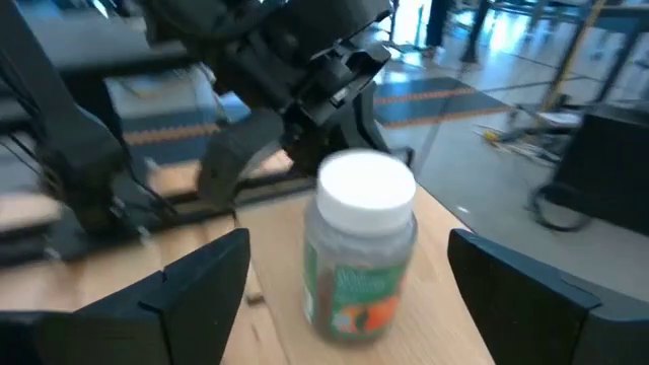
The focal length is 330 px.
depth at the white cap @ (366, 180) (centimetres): 16
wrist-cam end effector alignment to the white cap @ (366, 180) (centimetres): 1 right; 0 up
